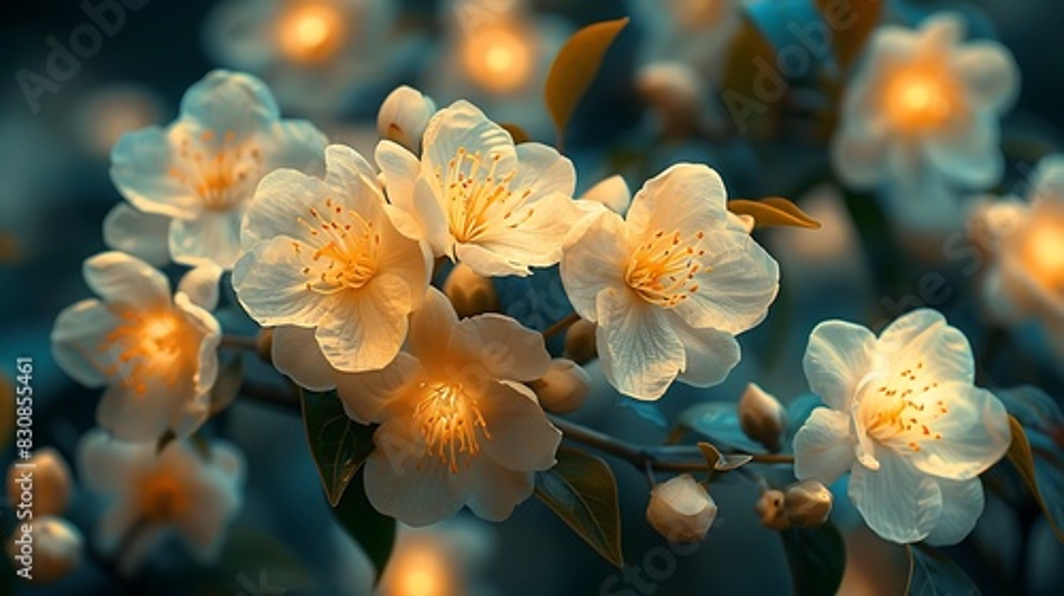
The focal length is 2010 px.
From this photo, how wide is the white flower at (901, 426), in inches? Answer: Roughly 1.4in.
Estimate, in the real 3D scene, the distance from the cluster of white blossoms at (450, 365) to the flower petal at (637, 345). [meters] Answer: Roughly 0.031m.
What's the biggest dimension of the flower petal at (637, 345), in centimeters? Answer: Roughly 2.0cm.
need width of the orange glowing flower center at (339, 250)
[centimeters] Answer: Roughly 1.4cm.
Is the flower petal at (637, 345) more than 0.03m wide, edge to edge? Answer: Nope.
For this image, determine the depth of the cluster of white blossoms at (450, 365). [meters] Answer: Roughly 0.335m.
